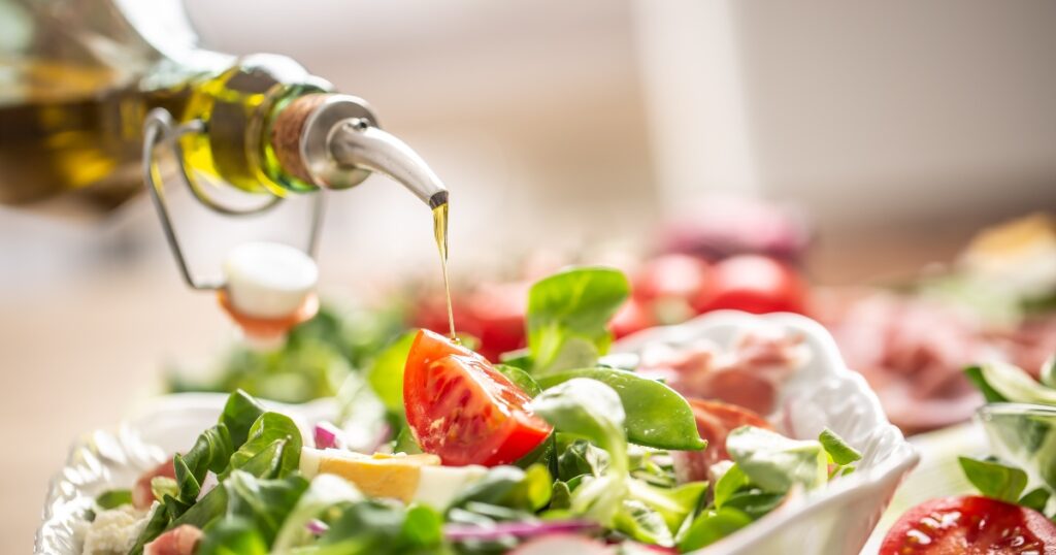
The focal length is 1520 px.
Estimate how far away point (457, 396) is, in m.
0.387
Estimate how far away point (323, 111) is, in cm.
43.1
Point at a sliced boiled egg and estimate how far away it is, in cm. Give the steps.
Location: (394, 475)
Edge pixels: (301, 462), (483, 477)
Apparent size = sqrt((483 - 301)**2 + (477 - 462)**2) = 183 px
Physical size ~ 4.4 cm
Depth = focal length * physical size / apparent size = 1520 * 4.4 / 183 = 36.5 cm
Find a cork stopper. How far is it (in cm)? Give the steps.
Location: (294, 133)
Edge pixels: (288, 172), (301, 96)
Apparent size = sqrt((301 - 288)**2 + (172 - 96)**2) = 77 px
Physical size ~ 2.3 cm
Depth = focal length * physical size / apparent size = 1520 * 2.3 / 77 = 45.4 cm
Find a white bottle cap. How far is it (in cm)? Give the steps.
Location: (268, 280)
Edge pixels: (225, 279), (318, 280)
Apparent size = sqrt((318 - 225)**2 + (280 - 279)**2) = 93 px
Physical size ~ 3.0 cm
Depth = focal length * physical size / apparent size = 1520 * 3.0 / 93 = 49.0 cm
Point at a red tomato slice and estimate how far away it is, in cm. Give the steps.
Location: (466, 406)
Edge pixels: (406, 358), (526, 454)
Apparent size = sqrt((526 - 406)**2 + (454 - 358)**2) = 154 px
Physical size ~ 3.9 cm
Depth = focal length * physical size / apparent size = 1520 * 3.9 / 154 = 38.5 cm
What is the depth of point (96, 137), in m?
0.551
